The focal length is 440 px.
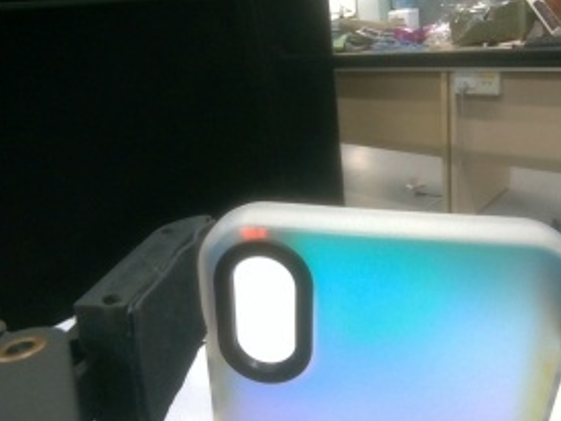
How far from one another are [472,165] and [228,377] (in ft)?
6.021

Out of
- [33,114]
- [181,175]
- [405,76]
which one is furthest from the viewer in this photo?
[405,76]

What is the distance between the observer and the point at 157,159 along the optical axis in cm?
138.2

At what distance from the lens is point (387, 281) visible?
0.071 metres

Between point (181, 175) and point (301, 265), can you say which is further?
point (181, 175)

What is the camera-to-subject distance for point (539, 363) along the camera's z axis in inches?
2.82

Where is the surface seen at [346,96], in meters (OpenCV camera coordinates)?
(0.298, -0.507, 1.949)

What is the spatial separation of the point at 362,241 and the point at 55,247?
1.269 metres

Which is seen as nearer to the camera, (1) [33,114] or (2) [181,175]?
(1) [33,114]

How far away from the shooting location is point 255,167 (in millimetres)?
1665

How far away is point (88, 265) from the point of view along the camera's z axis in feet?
4.154

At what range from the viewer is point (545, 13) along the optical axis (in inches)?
58.13

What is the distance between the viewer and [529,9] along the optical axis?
1481mm

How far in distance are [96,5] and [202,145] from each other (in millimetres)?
481

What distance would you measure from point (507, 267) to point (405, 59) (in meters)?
1.481

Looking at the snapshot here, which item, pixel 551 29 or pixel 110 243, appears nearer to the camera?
pixel 110 243

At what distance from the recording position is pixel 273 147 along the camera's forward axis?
160.4 centimetres

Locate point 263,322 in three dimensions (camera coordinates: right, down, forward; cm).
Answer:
(-0.3, 1.9, 7.6)

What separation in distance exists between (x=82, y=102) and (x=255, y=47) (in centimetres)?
55.8

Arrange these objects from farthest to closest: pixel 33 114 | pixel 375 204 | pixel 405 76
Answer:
pixel 375 204, pixel 405 76, pixel 33 114

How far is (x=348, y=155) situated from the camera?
297.2 cm

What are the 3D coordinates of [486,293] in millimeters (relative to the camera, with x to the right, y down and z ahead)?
(34, 14, 69)

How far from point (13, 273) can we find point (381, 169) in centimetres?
197.9
